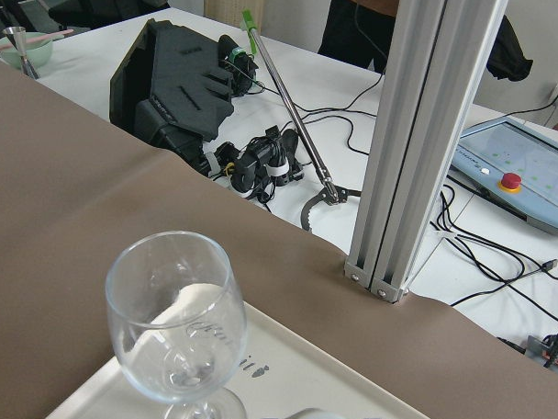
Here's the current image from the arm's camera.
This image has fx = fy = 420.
<question>How much larger is the depth of the surface at (x=56, y=70) than that of the surface at (x=552, y=163) (m)? Reply in plain English.</question>
<answer>The depth of the surface at (x=56, y=70) exceeds that of the surface at (x=552, y=163) by 0.299 m.</answer>
<question>How much larger is the depth of the surface at (x=342, y=123) than that of the surface at (x=148, y=286) (m)? Reply in plain English.</question>
<answer>The depth of the surface at (x=342, y=123) exceeds that of the surface at (x=148, y=286) by 0.694 m.</answer>
<question>How much larger is the depth of the surface at (x=290, y=187) than that of the surface at (x=73, y=370) (m)? Reply in plain English.</question>
<answer>The depth of the surface at (x=290, y=187) exceeds that of the surface at (x=73, y=370) by 0.358 m.</answer>
<question>How far is the surface at (x=356, y=229) from where the picture was taken (m)? Reply in plain English.</question>
<answer>From the viewpoint of this photo, the surface at (x=356, y=229) is 0.422 m away.</answer>
<question>Next, the distance between the surface at (x=73, y=370) and the surface at (x=356, y=229). (in m) Reply in plain English.</question>
<answer>Going straight from the surface at (x=73, y=370) to the surface at (x=356, y=229) covers 0.295 m.</answer>
